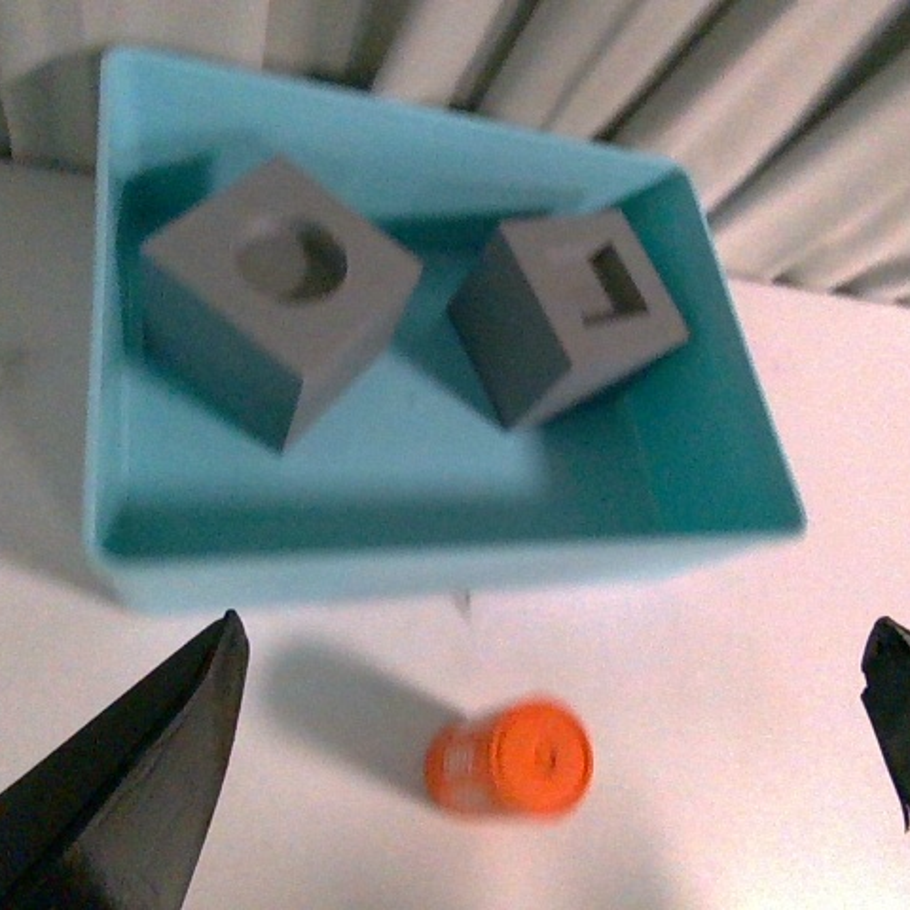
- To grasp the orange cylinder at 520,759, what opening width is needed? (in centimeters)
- 3.8cm.
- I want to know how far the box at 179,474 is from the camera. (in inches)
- 14.0in.
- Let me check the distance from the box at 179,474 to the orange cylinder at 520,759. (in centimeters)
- 20.3cm.
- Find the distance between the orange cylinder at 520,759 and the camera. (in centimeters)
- 28.4cm.
